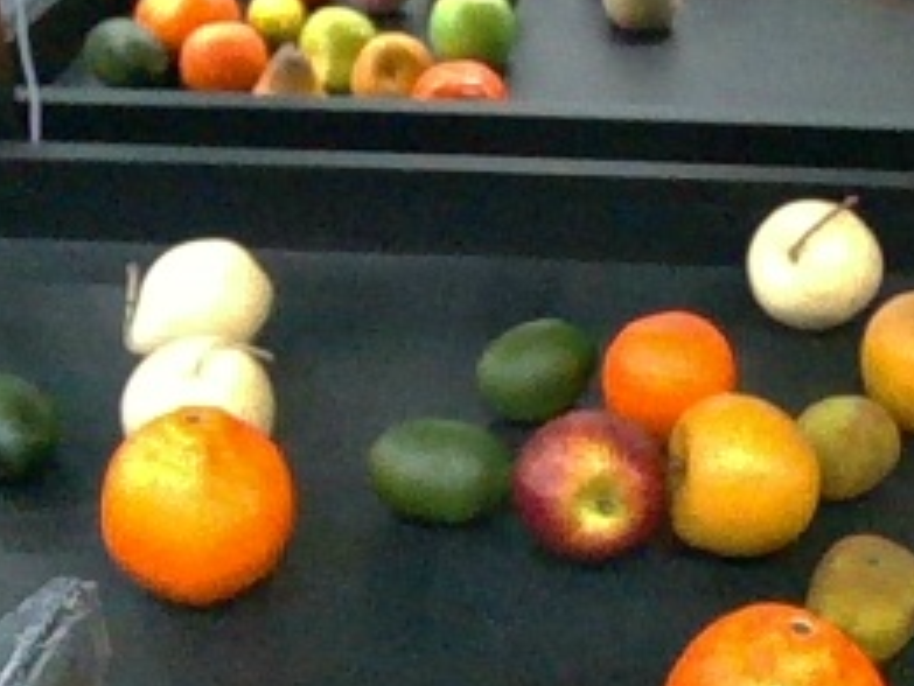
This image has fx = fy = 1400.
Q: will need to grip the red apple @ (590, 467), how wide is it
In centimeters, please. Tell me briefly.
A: The estimated width of the red apple @ (590, 467) is 8.1 centimeters.
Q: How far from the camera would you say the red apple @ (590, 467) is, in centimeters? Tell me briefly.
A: The depth of the red apple @ (590, 467) is 72.2 centimeters.
